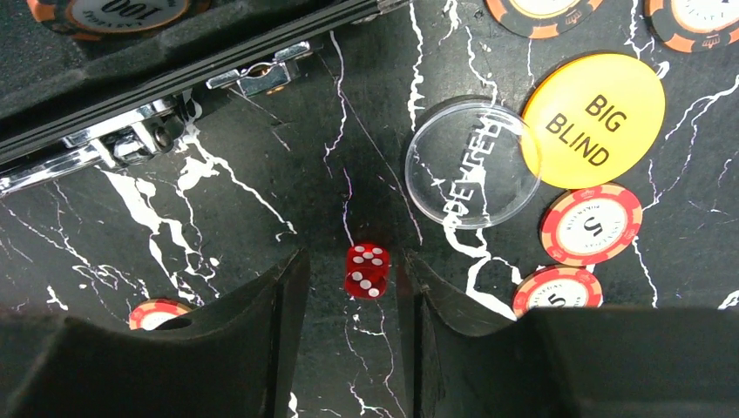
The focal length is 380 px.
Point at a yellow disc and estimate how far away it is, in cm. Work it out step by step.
Position in the image: (600, 117)
Edge pixels: (527, 129), (665, 109)
Span in the image = √((665 − 527)² + (129 − 109)²) = 139 px
Actual span ≈ 4.7 cm
Depth = focal length × actual span ÷ span in the image = 380 × 4.7 ÷ 139 = 12.8 cm
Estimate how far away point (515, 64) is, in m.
0.127
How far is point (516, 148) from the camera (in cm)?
14.0
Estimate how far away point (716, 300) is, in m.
0.176
